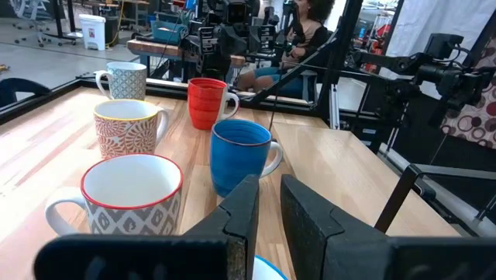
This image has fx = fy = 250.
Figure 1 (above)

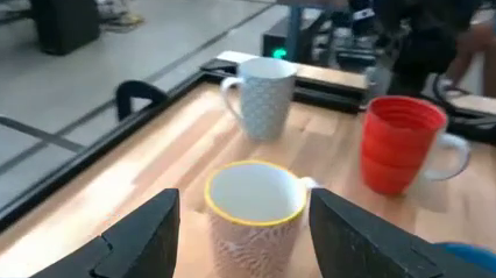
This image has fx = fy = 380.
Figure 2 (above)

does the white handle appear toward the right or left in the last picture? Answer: Right.
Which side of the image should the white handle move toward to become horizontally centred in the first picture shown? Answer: Right.
